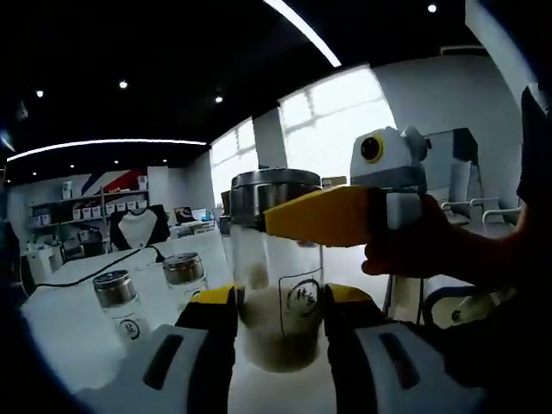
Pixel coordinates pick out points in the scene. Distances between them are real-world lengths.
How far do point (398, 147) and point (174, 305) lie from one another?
34.3 cm

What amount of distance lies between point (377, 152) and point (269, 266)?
0.452 ft

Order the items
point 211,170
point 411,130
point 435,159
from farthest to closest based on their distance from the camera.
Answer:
1. point 211,170
2. point 435,159
3. point 411,130

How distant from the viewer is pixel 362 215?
74 mm

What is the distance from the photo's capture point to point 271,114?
9.504 ft

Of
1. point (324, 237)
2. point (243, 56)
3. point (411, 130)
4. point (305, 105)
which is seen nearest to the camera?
point (324, 237)

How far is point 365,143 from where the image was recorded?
6.13 inches

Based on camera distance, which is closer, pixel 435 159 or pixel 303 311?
pixel 303 311

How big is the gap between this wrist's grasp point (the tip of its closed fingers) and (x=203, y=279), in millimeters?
89

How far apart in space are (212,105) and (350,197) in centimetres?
368.8

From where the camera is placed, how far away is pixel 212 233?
114.5 centimetres

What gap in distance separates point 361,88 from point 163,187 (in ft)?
16.805

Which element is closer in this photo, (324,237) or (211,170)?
(324,237)

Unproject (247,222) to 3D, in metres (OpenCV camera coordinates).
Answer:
(-0.017, 0.008, 0.085)

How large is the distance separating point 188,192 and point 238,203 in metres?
5.583

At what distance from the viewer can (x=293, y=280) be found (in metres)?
0.083

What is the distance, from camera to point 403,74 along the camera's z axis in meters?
1.494

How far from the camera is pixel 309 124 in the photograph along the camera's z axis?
2.553 meters

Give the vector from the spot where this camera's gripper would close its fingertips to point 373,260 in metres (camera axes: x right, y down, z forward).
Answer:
(0.086, -0.001, 0.023)

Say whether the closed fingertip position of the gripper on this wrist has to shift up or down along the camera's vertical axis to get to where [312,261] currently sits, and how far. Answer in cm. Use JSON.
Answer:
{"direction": "up", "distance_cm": 2.3}

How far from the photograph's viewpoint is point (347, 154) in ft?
7.448

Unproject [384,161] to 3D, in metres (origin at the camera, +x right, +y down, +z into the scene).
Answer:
(0.092, -0.040, 0.141)

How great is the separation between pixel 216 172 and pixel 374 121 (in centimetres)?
353.5

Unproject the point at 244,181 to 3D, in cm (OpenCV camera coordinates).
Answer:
(-1.8, -1.2, 8.5)

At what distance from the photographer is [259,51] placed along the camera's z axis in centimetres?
177.7

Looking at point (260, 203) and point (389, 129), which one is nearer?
point (260, 203)

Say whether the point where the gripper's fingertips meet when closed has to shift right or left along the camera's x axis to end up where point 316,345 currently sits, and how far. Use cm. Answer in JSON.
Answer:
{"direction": "right", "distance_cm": 2.4}
